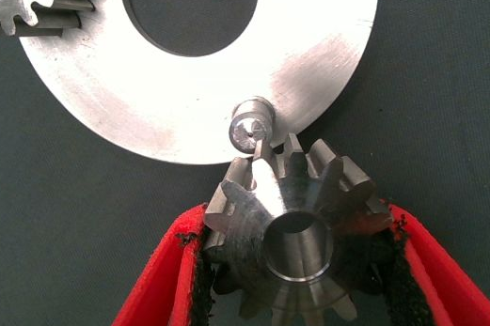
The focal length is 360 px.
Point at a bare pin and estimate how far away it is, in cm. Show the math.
Pixel: (249, 126)
Edges: (231, 121), (272, 130)
Apparent span = √((272 - 231)² + (130 - 121)²) = 42 px
Real span ≈ 1.3 cm
Depth = focal length · real span / apparent span = 360 · 1.3 / 42 = 11.1 cm
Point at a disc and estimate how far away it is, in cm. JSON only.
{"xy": [332, 38], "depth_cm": 13.5}
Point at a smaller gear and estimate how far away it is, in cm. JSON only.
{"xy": [299, 250], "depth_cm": 8.0}
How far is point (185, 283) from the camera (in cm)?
6.8
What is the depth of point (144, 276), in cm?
7.0
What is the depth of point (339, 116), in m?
0.15
